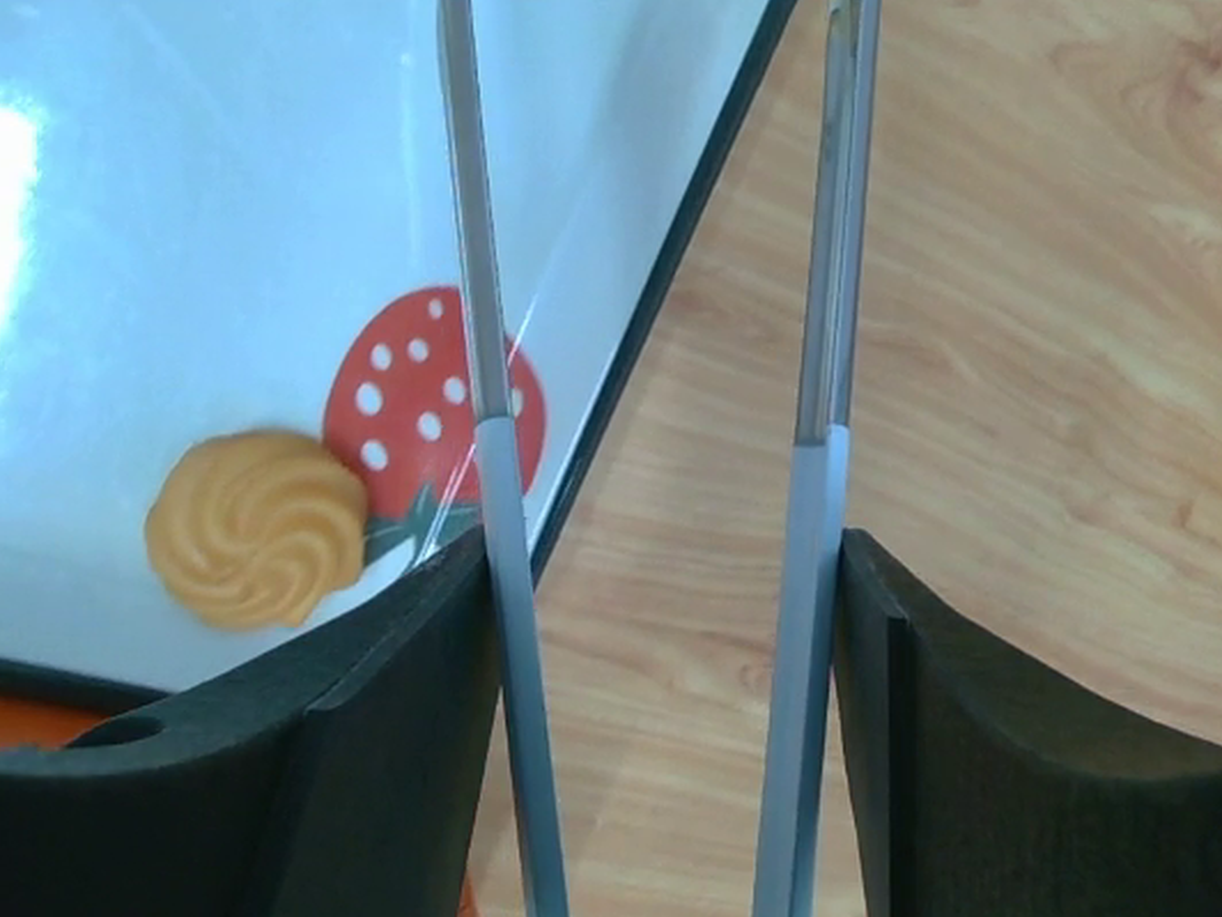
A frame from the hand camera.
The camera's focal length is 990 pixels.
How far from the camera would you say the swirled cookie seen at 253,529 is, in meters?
Looks like 0.197 meters.

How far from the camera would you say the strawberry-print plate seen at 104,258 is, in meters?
Looks like 0.180 meters.

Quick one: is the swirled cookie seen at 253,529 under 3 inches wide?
Yes.

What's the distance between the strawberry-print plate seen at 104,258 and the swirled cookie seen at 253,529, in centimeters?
About 5.8 centimeters, straight-line.

